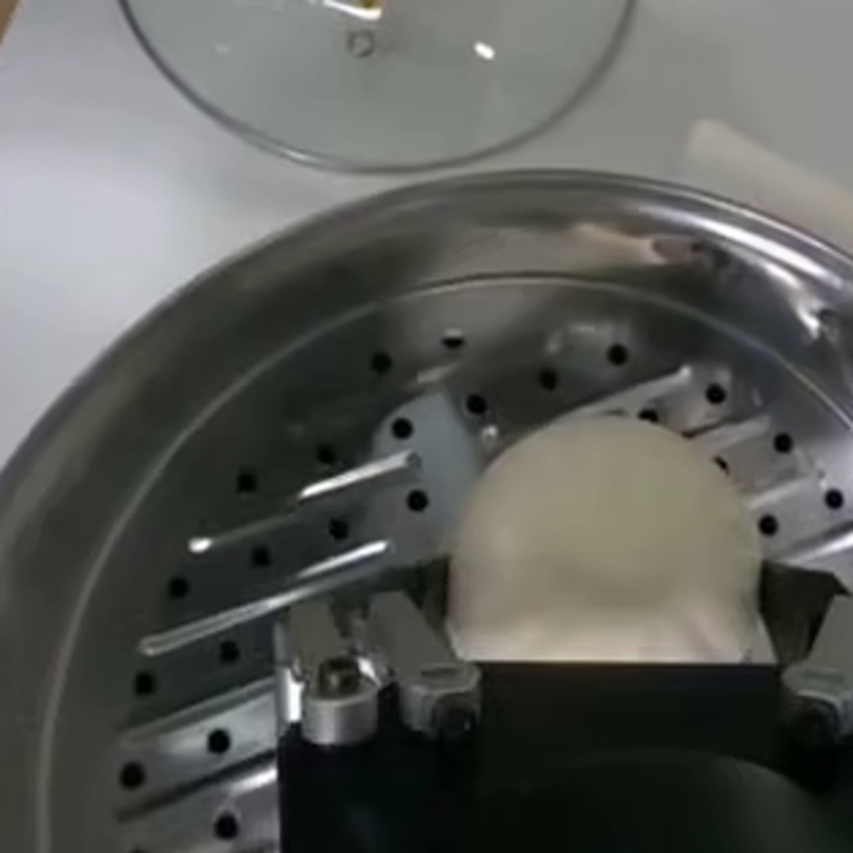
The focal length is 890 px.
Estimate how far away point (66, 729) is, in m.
0.242
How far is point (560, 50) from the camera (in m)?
0.483
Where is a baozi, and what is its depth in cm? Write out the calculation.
Position in the image: (601, 539)
Endpoints: (457, 537), (759, 537)
Apparent size = 759 - 457 = 302 px
Actual size ≈ 7.8 cm
Distance = focal length · actual size / apparent size = 890 · 7.8 / 302 = 23.0 cm
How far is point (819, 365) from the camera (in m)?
0.284
